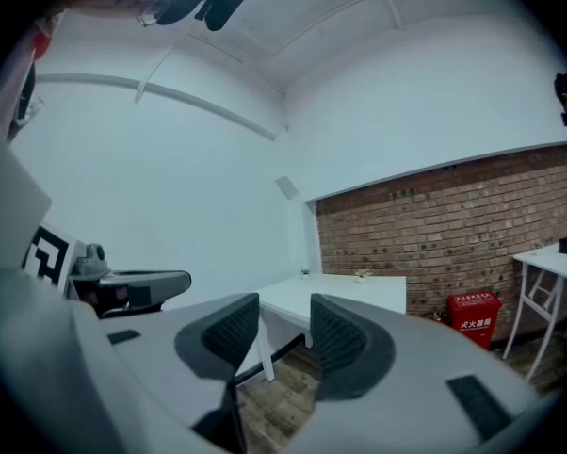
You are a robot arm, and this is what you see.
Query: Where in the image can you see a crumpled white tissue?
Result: I don't see the crumpled white tissue anywhere in the frame.
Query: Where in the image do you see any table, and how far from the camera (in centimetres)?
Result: 349,290, 68.5 cm
